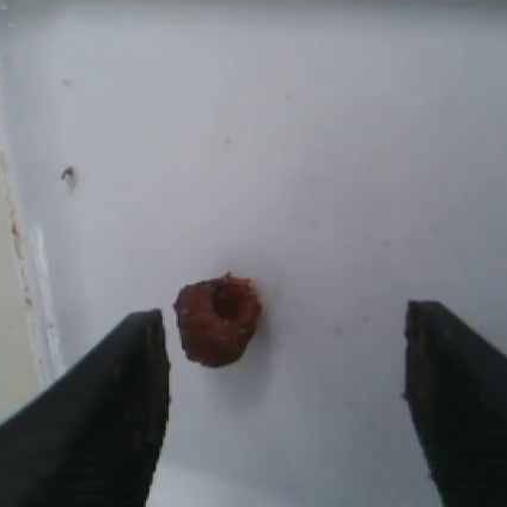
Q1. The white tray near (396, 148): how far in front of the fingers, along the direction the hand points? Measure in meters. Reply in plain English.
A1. The approach-axis offset between the TCP and the white tray near (396, 148) is 0.036 meters.

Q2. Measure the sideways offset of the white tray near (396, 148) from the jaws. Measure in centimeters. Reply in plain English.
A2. In the left-right direction, the white tray near (396, 148) is displaced from the claw by 2.8 centimeters right.

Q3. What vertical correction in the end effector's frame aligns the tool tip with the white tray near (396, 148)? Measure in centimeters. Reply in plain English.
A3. In the gripper's own frame, the vertical correction needed to align with the white tray near (396, 148) is 3.2 centimeters up.

